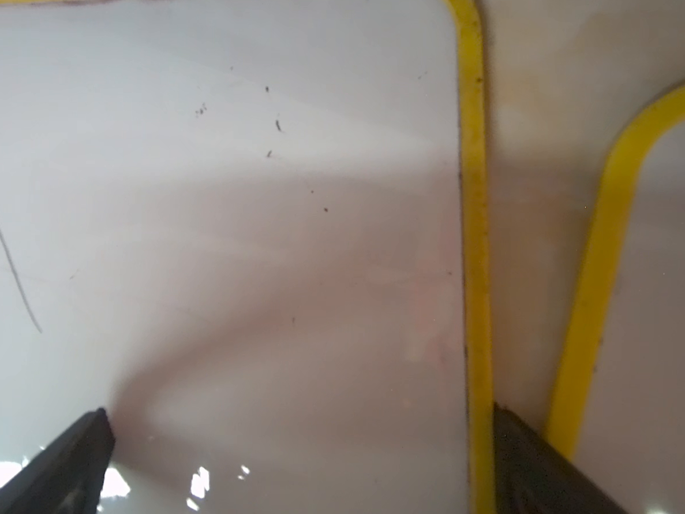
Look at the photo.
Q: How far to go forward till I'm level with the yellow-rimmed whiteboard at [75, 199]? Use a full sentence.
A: The fingertips would draw level with the yellow-rimmed whiteboard at [75, 199] after a forward move of 2.5 centimeters.
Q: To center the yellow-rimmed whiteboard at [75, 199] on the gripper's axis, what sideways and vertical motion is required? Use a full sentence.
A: To line the gripper up with the yellow-rimmed whiteboard at [75, 199] in its own frame, it should move 5.3 centimeters to the left and 4.9 centimeters up.
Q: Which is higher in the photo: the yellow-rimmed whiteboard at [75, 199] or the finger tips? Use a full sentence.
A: In the photo, the yellow-rimmed whiteboard at [75, 199] appears higher than the finger tips.
